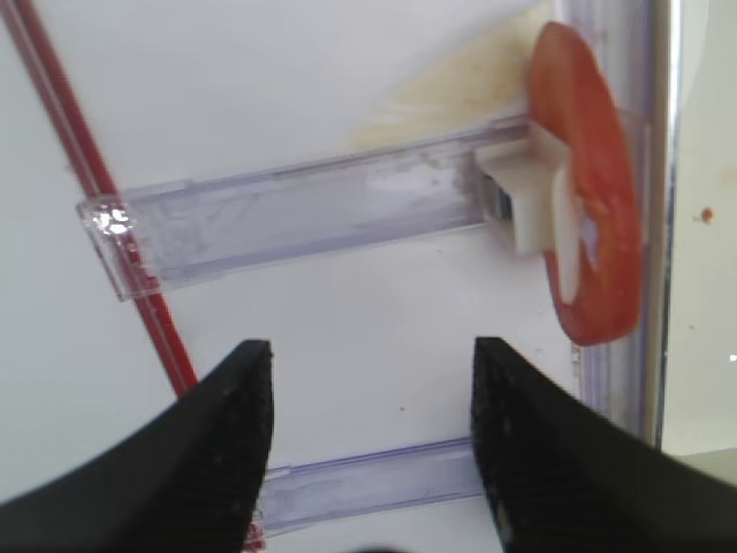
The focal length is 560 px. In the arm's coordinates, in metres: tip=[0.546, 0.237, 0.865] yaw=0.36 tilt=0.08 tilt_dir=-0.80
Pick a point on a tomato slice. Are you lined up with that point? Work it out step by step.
Tomato slice: pixel (571, 104)
Where the gripper would land: (361, 216)
Gap right in the picture ≈ 0.051 m
Gap up in the picture ≈ 0.049 m
Picture right, in the arm's axes = (cos(yaw), sin(yaw)) = (cos(0.36), sin(0.36)) = (0.936, 0.352)
Picture up, in the arm's axes = (-sin(yaw), cos(yaw)) = (-0.352, 0.936)
Move = gap right · picture right + gap up · picture up = 0.051 · (0.936, 0.352) + 0.049 · (-0.352, 0.936) = (0.030, 0.064) m
Target = tip + move = (0.546, 0.237) + (0.030, 0.064) = (0.576, 0.301) m
Length of the move = √(0.030² + 0.064²) = 0.071 m
Lined up (within 0.02 m)? 0.071 ≥ 0.02, so no
